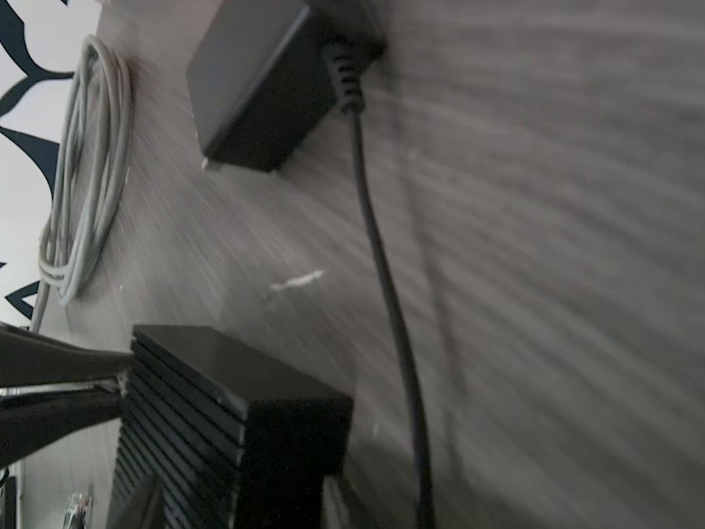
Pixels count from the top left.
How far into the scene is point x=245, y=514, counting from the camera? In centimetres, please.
8.4

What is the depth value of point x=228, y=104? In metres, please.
0.113

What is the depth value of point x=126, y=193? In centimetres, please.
25.5

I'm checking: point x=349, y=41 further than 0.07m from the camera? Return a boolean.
true

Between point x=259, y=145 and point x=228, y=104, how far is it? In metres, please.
0.015

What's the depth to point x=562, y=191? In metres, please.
0.080

